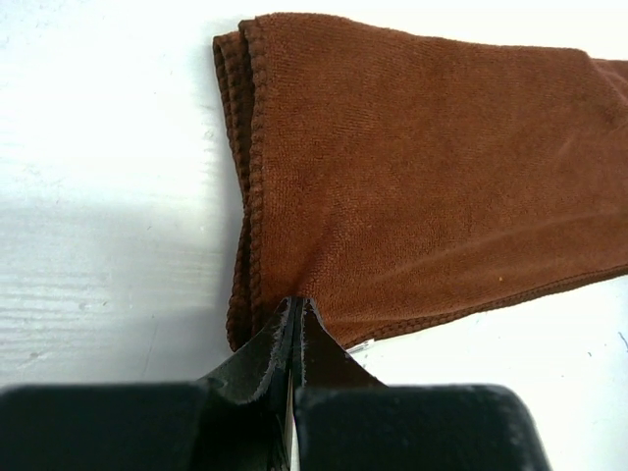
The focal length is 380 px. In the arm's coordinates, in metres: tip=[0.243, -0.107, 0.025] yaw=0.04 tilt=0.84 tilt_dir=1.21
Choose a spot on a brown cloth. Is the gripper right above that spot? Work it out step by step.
Brown cloth: at (433, 181)
Spot straight below the gripper: (281, 290)
Offset right in the picture ≈ 0.073 m
Offset up in the picture ≈ 0.049 m
Picture right, in the arm's axes = (cos(yaw), sin(yaw)) = (cos(0.04), sin(0.04)) = (0.999, 0.040)
Picture up, in the arm's axes = (-sin(yaw), cos(yaw)) = (-0.040, 0.999)
Move = offset right × picture right + offset up × picture up = 0.073 × (0.999, 0.040) + 0.049 × (-0.040, 0.999) = (0.071, 0.052) m
Target = tip + move = (0.243, -0.107) + (0.071, 0.052) = (0.314, -0.055) m
Length of the move = √(0.071² + 0.052²) = 0.088 m
Lined up (within 0.02 m)? 0.088 ≥ 0.02, so no
